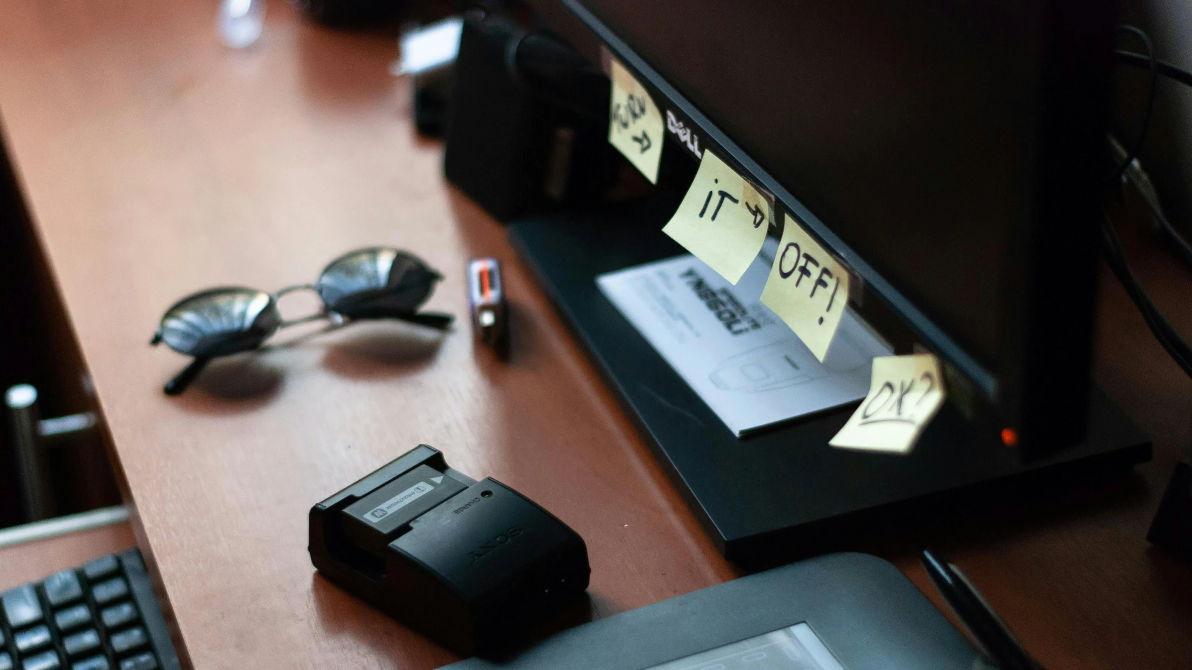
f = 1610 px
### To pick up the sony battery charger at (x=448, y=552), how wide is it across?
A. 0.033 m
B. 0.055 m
B

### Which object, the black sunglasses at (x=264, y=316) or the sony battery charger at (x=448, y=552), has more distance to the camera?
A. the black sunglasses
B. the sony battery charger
A

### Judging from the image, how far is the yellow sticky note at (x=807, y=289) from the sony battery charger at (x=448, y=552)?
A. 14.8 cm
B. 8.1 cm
A

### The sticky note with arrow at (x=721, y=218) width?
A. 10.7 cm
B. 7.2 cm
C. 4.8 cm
C

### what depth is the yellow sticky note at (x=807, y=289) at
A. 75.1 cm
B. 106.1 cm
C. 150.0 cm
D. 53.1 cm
D

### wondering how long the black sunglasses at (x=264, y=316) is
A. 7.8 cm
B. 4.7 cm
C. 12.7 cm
C

